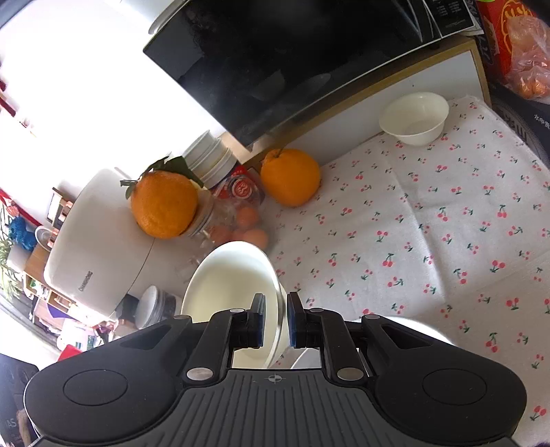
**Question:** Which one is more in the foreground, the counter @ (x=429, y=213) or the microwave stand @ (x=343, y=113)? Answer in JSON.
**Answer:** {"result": "counter"}

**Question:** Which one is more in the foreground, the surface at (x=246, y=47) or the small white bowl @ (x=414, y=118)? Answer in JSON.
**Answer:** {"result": "surface at (x=246, y=47)"}

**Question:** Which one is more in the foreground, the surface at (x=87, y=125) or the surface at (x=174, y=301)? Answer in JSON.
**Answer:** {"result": "surface at (x=174, y=301)"}

